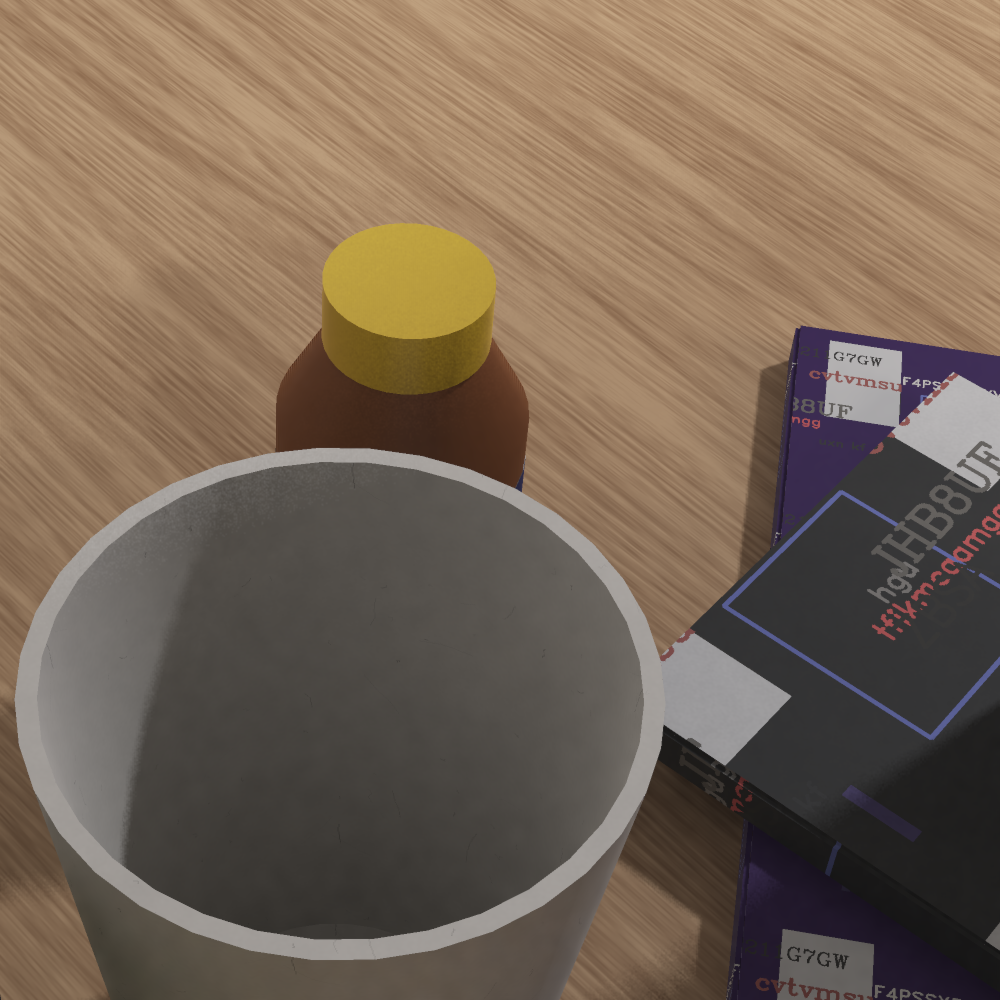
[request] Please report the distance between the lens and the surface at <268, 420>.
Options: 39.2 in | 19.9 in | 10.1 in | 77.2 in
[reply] 19.9 in
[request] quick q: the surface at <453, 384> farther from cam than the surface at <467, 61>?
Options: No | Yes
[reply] No
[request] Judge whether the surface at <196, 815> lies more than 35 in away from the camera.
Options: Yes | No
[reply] No
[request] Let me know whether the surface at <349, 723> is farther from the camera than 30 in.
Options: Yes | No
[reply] No
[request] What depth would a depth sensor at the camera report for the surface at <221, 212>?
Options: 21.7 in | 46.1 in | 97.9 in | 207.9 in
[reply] 21.7 in
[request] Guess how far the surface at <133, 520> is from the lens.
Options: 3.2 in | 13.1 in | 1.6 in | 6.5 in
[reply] 13.1 in
